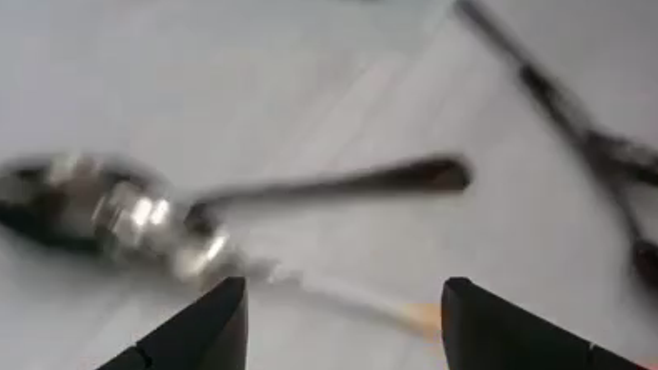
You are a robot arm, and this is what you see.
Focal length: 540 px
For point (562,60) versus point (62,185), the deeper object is point (562,60).
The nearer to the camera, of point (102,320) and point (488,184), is point (102,320).
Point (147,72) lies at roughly 9.6 inches from the camera.
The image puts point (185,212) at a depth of 7.4 inches.
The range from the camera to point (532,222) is 9.9 inches.
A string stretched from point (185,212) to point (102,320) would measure 1.8 inches.
